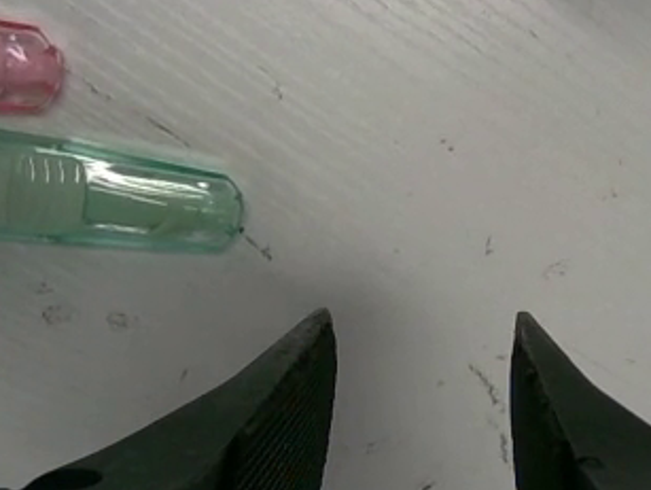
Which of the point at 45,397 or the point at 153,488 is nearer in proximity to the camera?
the point at 153,488

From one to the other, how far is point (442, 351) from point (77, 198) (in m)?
0.104

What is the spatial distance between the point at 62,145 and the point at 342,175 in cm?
6.9

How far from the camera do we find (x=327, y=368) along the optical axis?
143 millimetres

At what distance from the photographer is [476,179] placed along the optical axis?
0.736ft

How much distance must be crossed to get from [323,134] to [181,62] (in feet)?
0.128

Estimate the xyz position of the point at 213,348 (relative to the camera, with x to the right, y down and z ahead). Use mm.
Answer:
(-30, 28, 232)

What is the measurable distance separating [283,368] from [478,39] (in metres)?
0.130

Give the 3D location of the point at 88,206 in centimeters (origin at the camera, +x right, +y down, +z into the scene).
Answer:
(-5.7, -0.9, 21.2)

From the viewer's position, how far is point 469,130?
0.221 m

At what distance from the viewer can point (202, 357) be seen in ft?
0.761

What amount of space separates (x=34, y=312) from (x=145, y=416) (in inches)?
1.56

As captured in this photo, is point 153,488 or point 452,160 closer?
point 153,488

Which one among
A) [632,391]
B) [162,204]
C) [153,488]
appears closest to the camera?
[153,488]

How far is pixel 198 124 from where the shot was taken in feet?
0.712

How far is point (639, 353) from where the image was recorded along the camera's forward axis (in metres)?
0.240

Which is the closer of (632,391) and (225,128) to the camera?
(225,128)

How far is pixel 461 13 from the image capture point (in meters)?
0.214

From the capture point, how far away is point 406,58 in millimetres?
216

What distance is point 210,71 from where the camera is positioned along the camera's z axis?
8.43 inches

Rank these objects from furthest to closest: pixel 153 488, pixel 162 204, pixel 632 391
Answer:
pixel 632 391 → pixel 162 204 → pixel 153 488

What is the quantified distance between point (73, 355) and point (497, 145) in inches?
4.93

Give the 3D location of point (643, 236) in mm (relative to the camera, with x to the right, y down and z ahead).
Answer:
(92, -2, 231)
